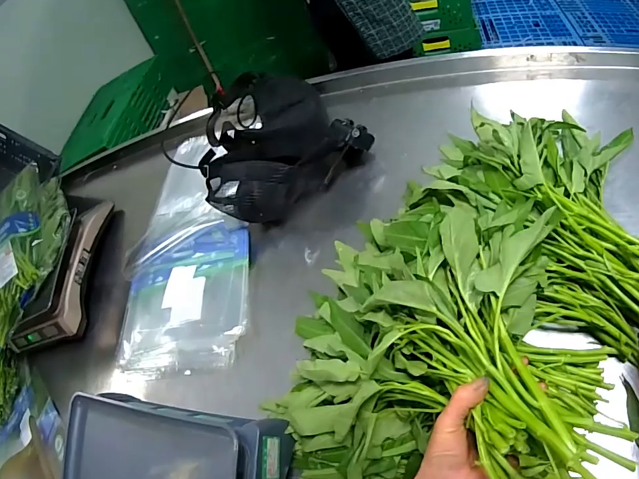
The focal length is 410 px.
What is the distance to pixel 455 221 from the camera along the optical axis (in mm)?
395

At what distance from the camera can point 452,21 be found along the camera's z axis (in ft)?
4.799

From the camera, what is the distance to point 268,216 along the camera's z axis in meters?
0.704

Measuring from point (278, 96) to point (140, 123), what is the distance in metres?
0.884

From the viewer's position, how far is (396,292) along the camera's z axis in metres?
0.356

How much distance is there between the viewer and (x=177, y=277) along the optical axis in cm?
70.5

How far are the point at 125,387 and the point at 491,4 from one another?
240.5cm

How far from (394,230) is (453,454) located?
10.95 inches

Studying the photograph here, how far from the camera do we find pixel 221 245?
2.245 feet

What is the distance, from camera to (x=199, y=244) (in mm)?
703

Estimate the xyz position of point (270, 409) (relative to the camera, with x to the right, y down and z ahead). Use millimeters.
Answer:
(-74, 219, 511)

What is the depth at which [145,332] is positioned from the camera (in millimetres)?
674

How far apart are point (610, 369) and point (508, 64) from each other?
1.922 ft

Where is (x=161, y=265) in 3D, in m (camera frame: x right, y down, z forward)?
(-0.302, 0.041, 0.735)

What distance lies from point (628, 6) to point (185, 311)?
265.5 centimetres

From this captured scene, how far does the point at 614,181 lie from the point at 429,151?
298mm

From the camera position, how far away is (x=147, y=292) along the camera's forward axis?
721mm

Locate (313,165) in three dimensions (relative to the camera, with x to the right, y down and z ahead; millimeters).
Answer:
(-12, -114, 637)
